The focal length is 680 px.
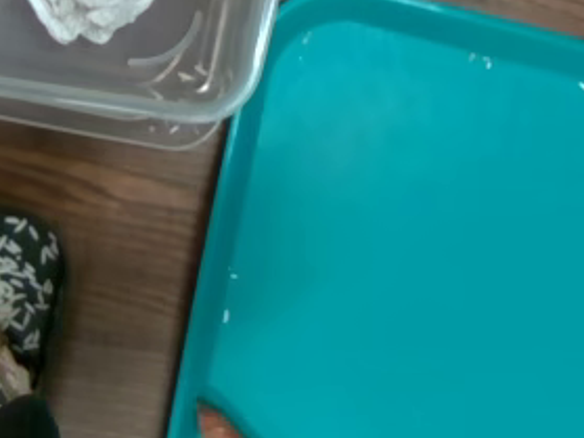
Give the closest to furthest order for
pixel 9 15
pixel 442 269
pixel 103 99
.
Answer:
pixel 103 99 < pixel 9 15 < pixel 442 269

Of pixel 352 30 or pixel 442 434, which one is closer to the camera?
pixel 352 30

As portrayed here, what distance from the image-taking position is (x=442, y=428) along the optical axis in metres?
0.342

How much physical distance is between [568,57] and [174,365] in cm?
23.7

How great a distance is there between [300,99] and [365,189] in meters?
0.052

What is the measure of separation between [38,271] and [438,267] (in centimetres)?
18.3

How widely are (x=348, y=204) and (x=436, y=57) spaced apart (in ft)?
0.265

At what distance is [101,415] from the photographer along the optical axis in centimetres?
31.9

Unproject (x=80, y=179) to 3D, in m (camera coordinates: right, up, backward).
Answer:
(-0.092, 0.018, -0.302)

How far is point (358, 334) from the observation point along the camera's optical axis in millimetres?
329

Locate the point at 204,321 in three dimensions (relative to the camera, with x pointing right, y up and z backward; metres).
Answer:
(-0.039, -0.046, -0.314)

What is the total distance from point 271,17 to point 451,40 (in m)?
0.140

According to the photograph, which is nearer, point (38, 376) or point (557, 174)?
point (38, 376)

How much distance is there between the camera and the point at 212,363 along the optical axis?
32.1 cm

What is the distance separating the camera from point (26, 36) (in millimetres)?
285

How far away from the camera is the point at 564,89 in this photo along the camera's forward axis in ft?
1.071

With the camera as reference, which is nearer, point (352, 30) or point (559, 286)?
point (352, 30)

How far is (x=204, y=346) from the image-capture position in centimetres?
31.7

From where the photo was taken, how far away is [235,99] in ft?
0.666

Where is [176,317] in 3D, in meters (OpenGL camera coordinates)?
(-0.052, -0.045, -0.317)

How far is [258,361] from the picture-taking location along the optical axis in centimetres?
32.4

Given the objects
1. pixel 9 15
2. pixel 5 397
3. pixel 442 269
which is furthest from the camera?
pixel 442 269
